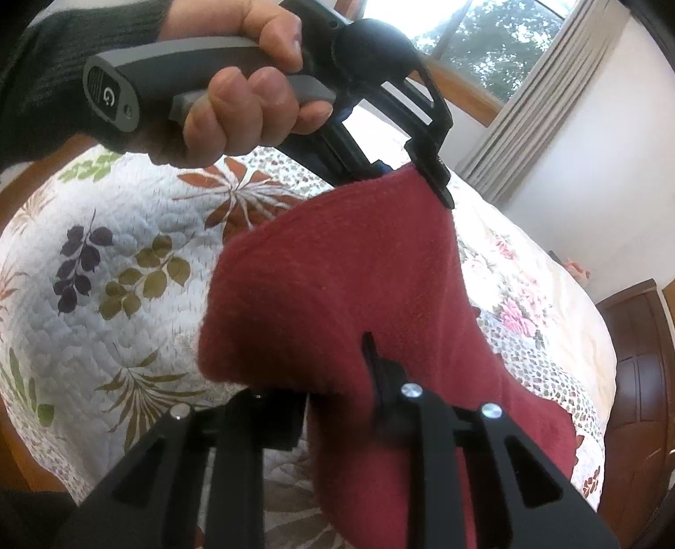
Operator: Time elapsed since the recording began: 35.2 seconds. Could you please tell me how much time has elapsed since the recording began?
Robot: 35.2 seconds have elapsed since the recording began.
Operator: depth from camera for point (121,328)
Robot: around 16.1 centimeters
Operator: Give the depth of the quilt at (118,269) relative to the camera.
Robot: around 17.6 centimeters
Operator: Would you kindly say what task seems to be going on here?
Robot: A red cloth is being held up by grippers over a bed, perhaps to fold or arrange it.
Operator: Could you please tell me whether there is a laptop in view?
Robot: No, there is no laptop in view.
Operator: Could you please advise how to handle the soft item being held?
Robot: Pinch it firmly near its edges and move it slowly so that it doesn't slip or bunch up.
Operator: What distance is there between point (112,305) and the quilt at (118,269)?
Robot: around 3.4 centimeters
